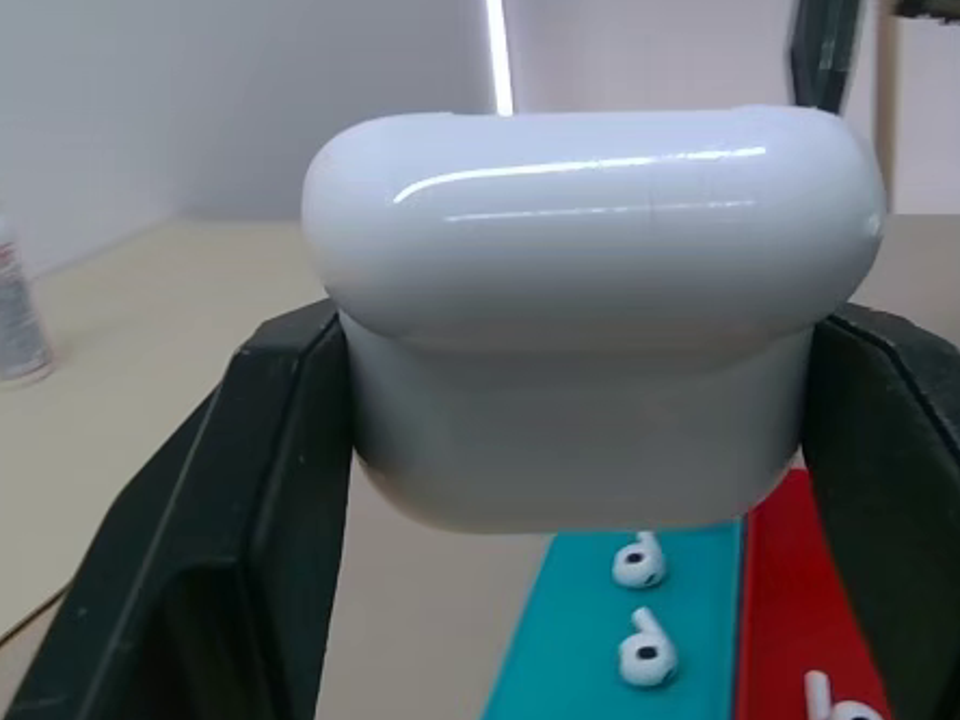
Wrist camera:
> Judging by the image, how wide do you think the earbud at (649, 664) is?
16 mm
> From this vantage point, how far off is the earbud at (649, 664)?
244 mm
